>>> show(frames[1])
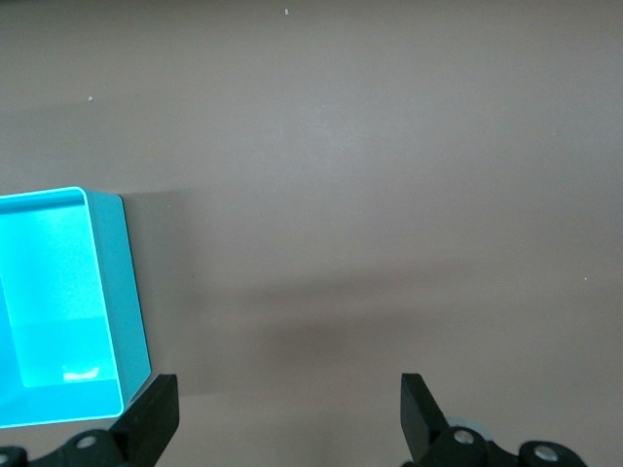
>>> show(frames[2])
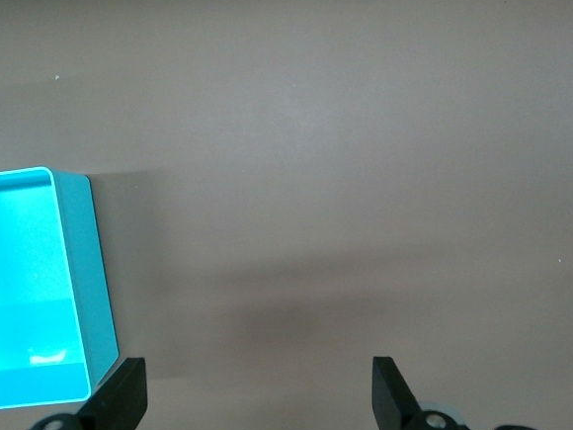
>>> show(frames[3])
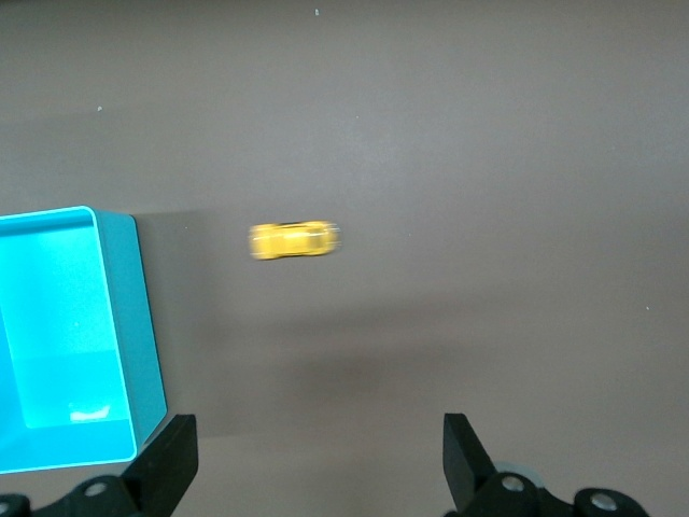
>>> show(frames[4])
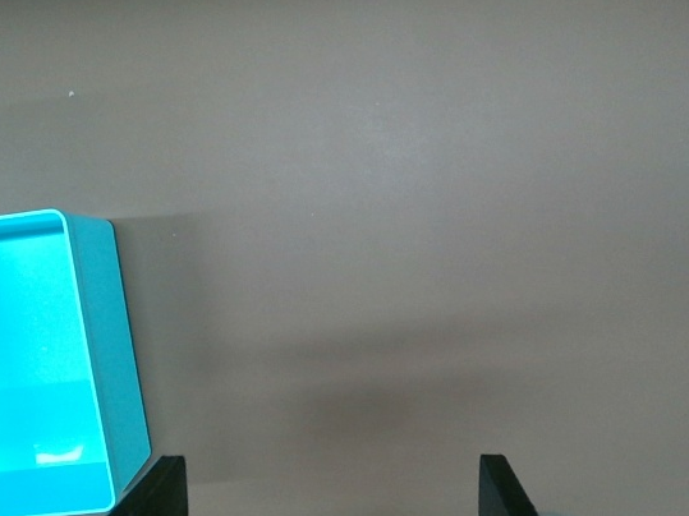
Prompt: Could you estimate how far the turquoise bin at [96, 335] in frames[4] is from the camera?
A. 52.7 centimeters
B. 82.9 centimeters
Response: A.

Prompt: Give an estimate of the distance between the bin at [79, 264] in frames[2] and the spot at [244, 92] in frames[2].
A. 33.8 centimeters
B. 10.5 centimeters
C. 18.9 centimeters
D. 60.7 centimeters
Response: A.

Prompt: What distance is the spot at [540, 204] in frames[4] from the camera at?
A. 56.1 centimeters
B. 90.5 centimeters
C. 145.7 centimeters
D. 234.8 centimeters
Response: A.

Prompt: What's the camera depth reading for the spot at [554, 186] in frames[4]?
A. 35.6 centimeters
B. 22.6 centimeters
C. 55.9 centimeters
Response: C.

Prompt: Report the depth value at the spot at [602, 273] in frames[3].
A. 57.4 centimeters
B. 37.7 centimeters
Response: A.

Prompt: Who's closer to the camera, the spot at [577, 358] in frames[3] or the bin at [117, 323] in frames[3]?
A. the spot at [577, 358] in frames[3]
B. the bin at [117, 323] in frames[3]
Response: B.

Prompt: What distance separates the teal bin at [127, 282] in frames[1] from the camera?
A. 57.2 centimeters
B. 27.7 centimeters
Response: A.

